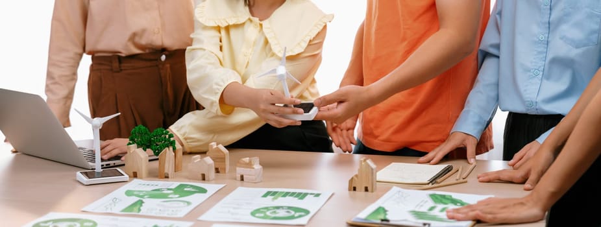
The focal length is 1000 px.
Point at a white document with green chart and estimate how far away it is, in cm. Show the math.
Position in the image: (154, 198)
Endpoints: (82, 209), (223, 185)
Size in the image = sqrt((223 - 82)^2 + (209 - 185)^2) = 143 px
Actual size: about 32.3 cm
Depth = focal length * actual size / size in the image = 1000 * 32.3 / 143 = 225.9 cm
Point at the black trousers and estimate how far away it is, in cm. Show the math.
Position in the image: (289, 137)
Endpoints: (227, 146), (328, 136)
Size in the image = sqrt((328 - 227)^2 + (146 - 136)^2) = 101 px
Actual size: about 29.6 cm
Depth = focal length * actual size / size in the image = 1000 * 29.6 / 101 = 293.1 cm
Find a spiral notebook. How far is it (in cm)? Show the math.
Position in the image: (412, 173)
Endpoints: (376, 175), (452, 168)
Size in the image = sqrt((452 - 376)^2 + (175 - 168)^2) = 76 px
Actual size: about 18.6 cm
Depth = focal length * actual size / size in the image = 1000 * 18.6 / 76 = 244.7 cm
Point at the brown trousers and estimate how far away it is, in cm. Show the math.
Position in the image: (139, 91)
Endpoints: (89, 98), (186, 84)
Size in the image = sqrt((186 - 89)^2 + (98 - 84)^2) = 98 px
Actual size: about 31.6 cm
Depth = focal length * actual size / size in the image = 1000 * 31.6 / 98 = 322.4 cm
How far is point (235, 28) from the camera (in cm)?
282.7
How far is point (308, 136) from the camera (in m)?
2.918
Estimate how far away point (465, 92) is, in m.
2.739
